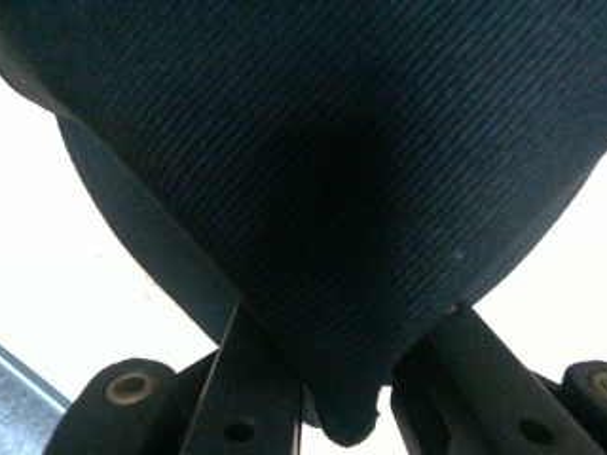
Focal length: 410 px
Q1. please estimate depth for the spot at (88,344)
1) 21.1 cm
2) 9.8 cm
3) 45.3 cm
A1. 1

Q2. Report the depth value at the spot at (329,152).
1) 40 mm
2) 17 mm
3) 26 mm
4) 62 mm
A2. 4

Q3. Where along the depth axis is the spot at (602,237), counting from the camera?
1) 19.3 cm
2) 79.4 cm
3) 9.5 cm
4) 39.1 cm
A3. 1

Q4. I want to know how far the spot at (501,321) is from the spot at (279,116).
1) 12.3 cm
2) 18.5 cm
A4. 2

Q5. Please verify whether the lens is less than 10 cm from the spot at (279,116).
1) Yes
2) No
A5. 1

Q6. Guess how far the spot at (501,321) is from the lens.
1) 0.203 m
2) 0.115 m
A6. 1

